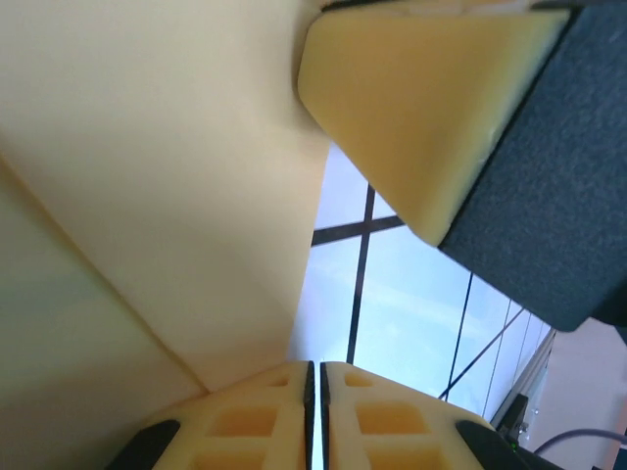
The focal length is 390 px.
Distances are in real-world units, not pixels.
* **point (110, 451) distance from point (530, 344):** 44 centimeters
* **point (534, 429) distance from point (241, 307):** 72 centimeters
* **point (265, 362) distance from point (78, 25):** 7 centimeters
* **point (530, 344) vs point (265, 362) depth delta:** 32 centimeters
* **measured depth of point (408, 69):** 5 centimeters
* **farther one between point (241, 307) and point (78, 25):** point (241, 307)
